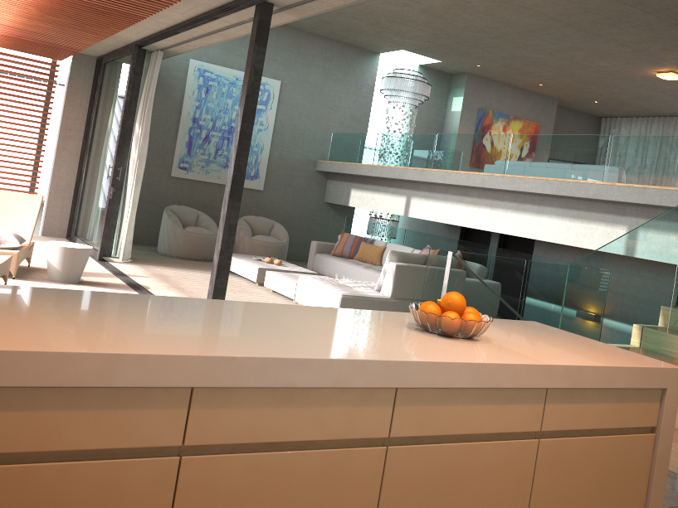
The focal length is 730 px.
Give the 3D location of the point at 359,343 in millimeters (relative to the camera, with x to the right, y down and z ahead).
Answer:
(65, 273, 2292)

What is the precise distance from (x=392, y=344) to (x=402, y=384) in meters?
0.22

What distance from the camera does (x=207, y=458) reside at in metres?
1.91

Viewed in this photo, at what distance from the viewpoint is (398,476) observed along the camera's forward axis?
7.27 ft

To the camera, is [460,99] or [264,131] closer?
[264,131]

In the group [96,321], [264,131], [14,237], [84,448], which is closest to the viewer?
[84,448]

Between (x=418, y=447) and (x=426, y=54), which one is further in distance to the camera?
(x=426, y=54)

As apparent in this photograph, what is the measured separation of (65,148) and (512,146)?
7.03 metres

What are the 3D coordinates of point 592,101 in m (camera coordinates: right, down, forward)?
(5.56, -3.34, 15.65)

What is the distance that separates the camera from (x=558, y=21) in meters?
10.0

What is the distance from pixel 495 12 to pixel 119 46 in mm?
5371

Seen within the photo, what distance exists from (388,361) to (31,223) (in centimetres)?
730

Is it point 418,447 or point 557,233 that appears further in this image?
point 557,233

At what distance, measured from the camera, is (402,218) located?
1478 cm

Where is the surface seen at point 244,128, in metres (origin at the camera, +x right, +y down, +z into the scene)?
(-0.84, -1.12, 6.45)

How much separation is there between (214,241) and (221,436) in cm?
1004

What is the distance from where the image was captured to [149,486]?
1.85m

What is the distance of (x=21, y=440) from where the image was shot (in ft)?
5.54

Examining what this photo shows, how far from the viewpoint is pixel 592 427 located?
261cm

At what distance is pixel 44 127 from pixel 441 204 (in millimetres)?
6374

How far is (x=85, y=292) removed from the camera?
2.44 m

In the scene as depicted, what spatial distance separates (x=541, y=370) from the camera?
2423 millimetres

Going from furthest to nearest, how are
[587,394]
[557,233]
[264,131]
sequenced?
[264,131]
[557,233]
[587,394]
